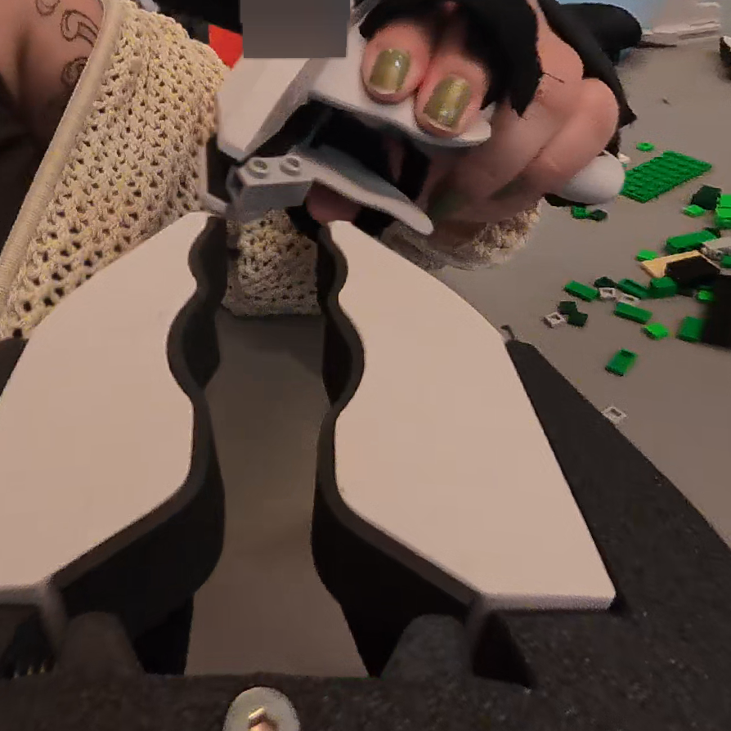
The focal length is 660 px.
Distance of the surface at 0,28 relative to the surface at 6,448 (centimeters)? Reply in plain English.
Estimated: 30.1 centimetres.

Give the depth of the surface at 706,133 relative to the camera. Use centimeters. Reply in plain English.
The surface at 706,133 sits about 50.8 centimetres away.

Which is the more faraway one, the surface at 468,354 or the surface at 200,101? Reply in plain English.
I'd go with the surface at 200,101.

